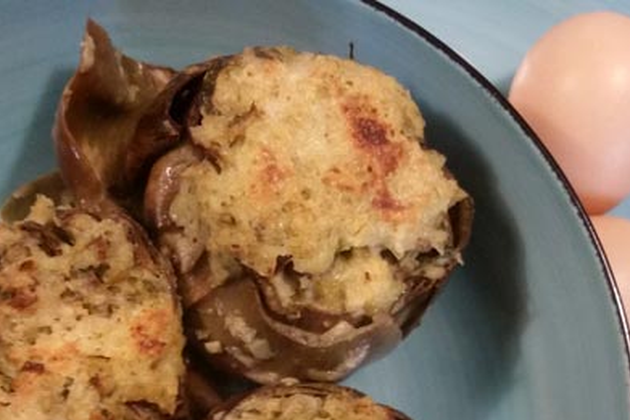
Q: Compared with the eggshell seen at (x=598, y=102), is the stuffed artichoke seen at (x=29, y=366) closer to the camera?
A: yes
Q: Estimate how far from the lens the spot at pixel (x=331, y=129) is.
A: about 39.4 cm
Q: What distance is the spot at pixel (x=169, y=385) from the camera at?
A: about 38.8 cm
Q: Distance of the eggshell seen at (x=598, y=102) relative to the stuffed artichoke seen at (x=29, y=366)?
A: about 18.0 cm
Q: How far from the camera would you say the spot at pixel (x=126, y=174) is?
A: about 40.9 cm
